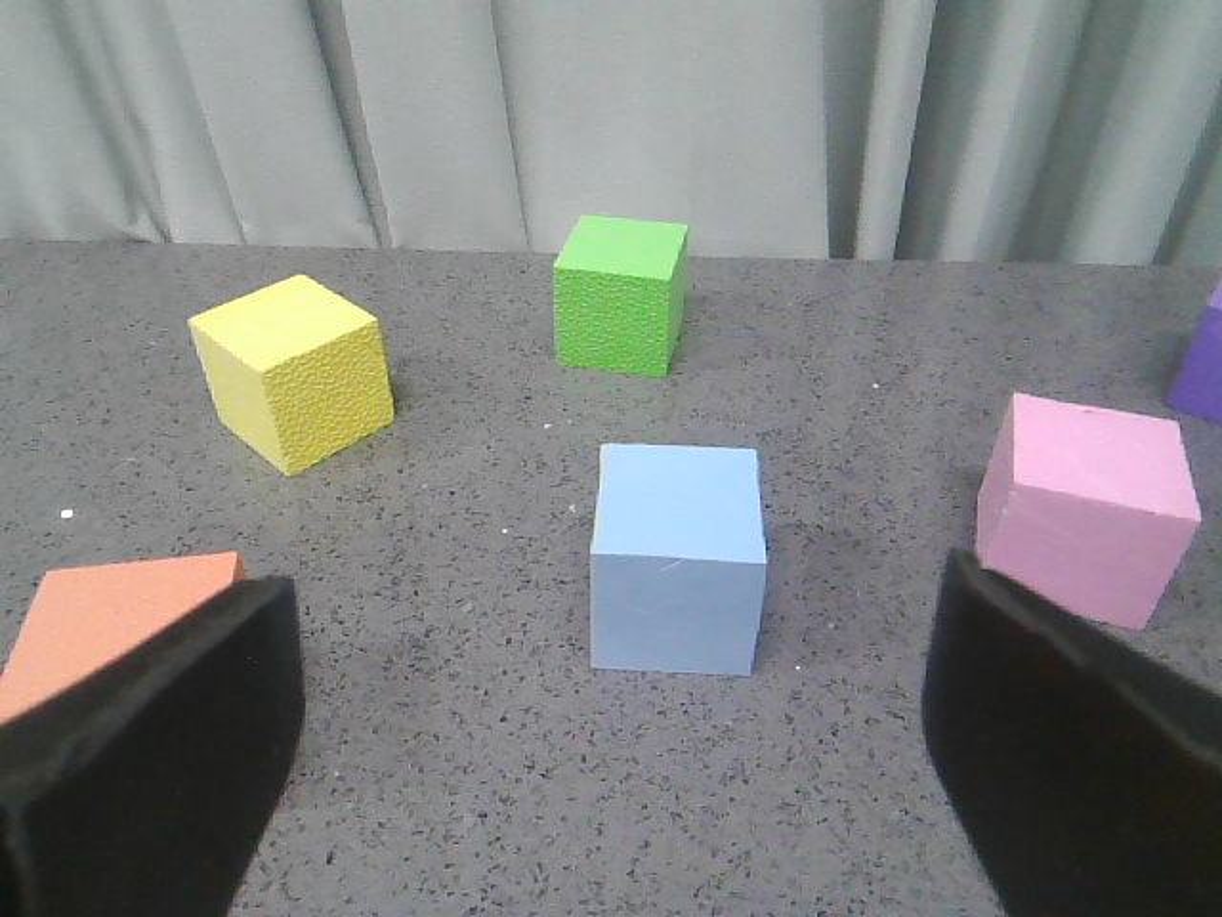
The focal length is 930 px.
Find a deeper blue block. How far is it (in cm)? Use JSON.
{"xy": [678, 558], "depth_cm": 31.2}
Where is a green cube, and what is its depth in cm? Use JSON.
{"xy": [621, 291], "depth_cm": 47.1}
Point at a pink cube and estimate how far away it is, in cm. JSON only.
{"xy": [1089, 507], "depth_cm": 33.9}
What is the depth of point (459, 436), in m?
0.46
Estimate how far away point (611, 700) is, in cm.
33.9
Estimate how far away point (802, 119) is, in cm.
55.6
